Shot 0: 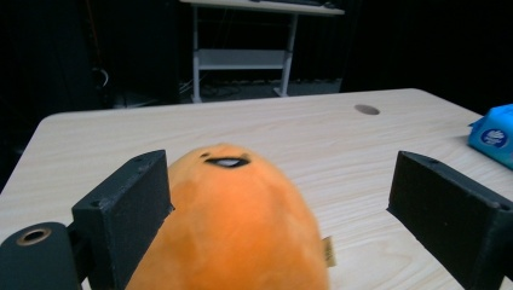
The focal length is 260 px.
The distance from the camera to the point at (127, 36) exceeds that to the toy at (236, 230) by 1.392 meters.
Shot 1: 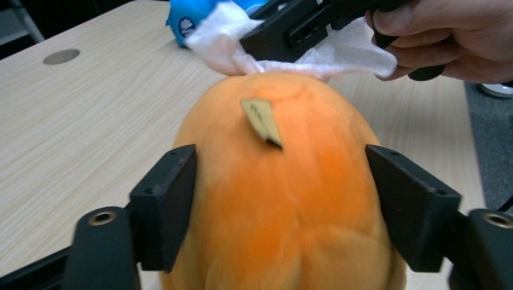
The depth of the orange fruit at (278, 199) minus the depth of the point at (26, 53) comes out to -0.321 meters.
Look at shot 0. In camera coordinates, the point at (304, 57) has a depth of 2.164 meters.
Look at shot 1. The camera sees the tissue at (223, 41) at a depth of 0.123 meters.
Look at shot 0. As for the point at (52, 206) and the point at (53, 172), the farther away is the point at (53, 172).
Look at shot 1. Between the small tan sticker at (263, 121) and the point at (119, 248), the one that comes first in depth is the point at (119, 248).
